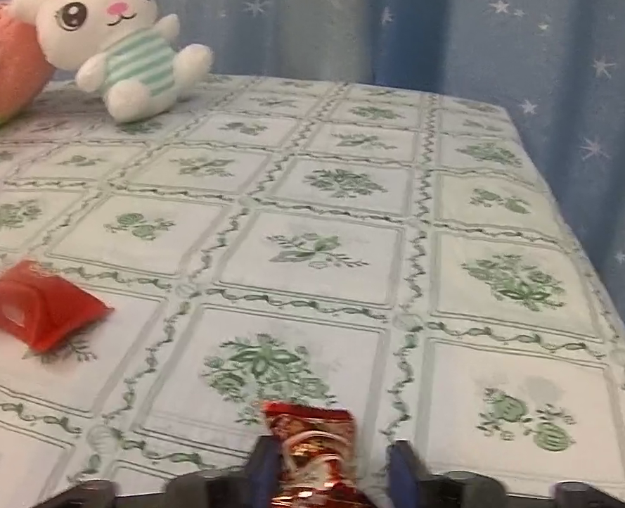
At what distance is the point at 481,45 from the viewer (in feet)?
1.859

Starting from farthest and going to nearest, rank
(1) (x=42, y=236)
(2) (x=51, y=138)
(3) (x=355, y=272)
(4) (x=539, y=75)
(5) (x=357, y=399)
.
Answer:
(4) (x=539, y=75) > (2) (x=51, y=138) > (1) (x=42, y=236) > (3) (x=355, y=272) > (5) (x=357, y=399)

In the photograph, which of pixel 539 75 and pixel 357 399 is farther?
pixel 539 75

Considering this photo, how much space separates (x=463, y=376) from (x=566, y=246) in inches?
5.29

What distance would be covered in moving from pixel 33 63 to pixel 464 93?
1.577 feet

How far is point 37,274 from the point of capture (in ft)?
0.711

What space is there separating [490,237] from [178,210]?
17.8 centimetres

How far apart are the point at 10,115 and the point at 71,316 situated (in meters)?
0.377

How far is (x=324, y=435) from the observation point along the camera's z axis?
0.446 ft

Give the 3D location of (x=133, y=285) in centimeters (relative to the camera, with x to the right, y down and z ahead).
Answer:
(-8.6, 1.3, 24.1)

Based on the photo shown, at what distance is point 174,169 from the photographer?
13.81 inches

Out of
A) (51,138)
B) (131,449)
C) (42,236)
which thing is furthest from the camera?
(51,138)

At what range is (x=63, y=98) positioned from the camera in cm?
54.5

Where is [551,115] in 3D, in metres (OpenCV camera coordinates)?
(0.280, -0.172, 0.568)

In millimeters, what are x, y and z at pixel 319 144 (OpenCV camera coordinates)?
(5, -84, 398)

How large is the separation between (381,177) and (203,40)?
486mm

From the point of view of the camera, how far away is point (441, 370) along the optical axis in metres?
0.199

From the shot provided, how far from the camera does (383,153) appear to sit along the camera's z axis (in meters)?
0.387

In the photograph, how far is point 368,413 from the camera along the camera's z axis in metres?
0.182

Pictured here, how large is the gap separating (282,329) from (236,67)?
58.3 cm

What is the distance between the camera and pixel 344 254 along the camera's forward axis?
0.264 metres

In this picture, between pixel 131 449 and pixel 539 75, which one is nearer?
pixel 131 449

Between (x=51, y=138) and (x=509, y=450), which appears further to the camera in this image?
(x=51, y=138)
